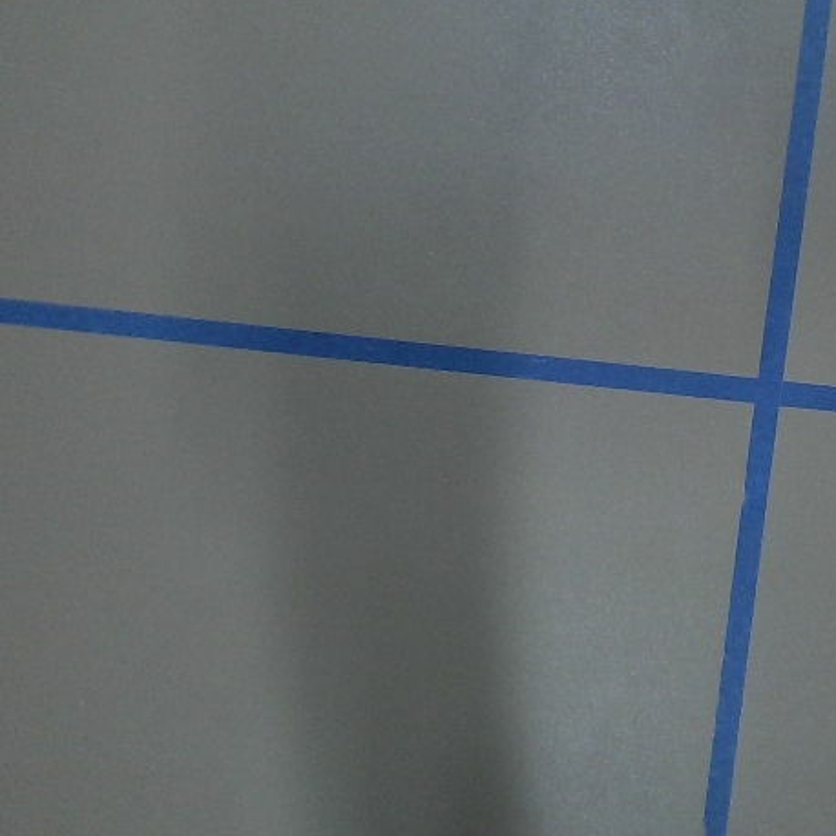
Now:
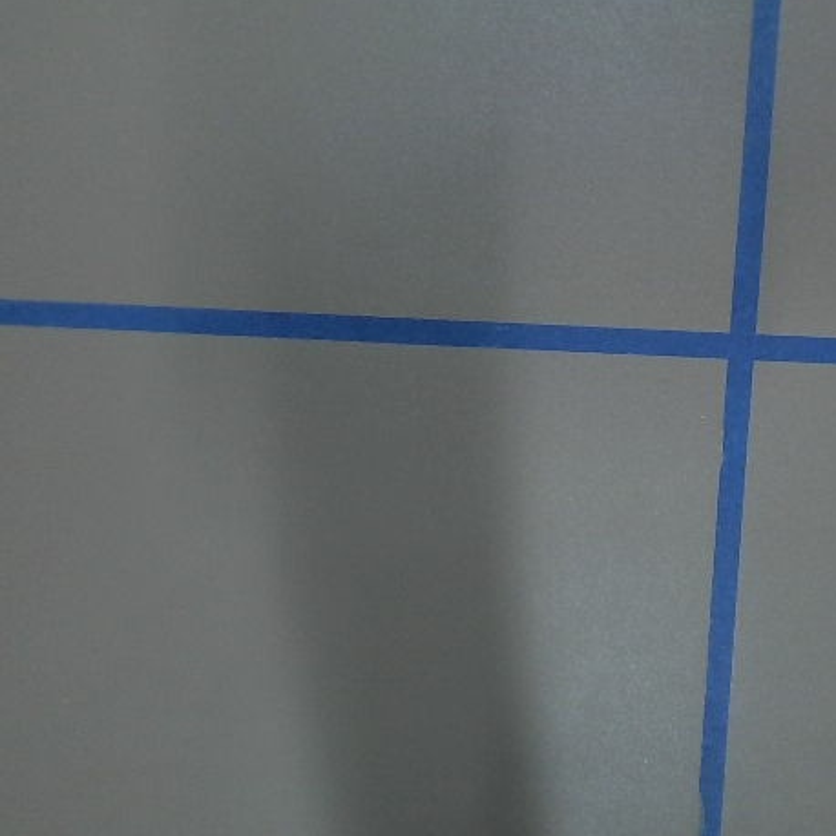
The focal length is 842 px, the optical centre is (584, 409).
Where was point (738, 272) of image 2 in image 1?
[769, 321]
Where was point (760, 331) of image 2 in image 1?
[787, 378]
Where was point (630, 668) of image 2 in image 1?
[643, 698]
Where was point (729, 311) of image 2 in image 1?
[758, 357]
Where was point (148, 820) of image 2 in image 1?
[156, 825]
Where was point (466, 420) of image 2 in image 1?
[498, 447]
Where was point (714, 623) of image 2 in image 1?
[727, 658]
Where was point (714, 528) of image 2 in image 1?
[732, 565]
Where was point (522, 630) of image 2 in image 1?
[540, 655]
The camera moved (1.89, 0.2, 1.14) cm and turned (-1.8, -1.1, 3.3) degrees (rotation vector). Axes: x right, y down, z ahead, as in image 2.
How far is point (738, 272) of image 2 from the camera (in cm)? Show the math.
Same point in image 1: (769, 321)
Lens distortion: small
With the camera's turn undone = (769, 321) rotated by (1.8, 1.1, -3.3) degrees = (781, 283)
Parallax in x = 781 - 738 = 43 px
Pixels from centre = 781 - 584 = 197 px
Depth = (focal length * move right - pixels from centre * move ahead) / parallax = (842 * 1.89 - 197 * 1.14) / 43 = (1591.38 - 224.58) / 43 = 1366.8 / 43 = 31.8 cm
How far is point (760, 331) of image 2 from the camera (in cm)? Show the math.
Same point in image 1: (787, 378)
Lens distortion: small
With the camera's turn undone = (787, 378) rotated by (1.8, 1.1, -3.3) degrees = (802, 339)
Parallax in x = 802 - 760 = 42 px
Pixels from centre = 802 - 584 = 218 px
Depth = (focal length * move right - pixels from centre * move ahead) / parallax = (842 * 1.89 - 218 * 1.14) / 42 = (1591.38 - 248.52) / 42 = 1342.86 / 42 = 32.0 cm
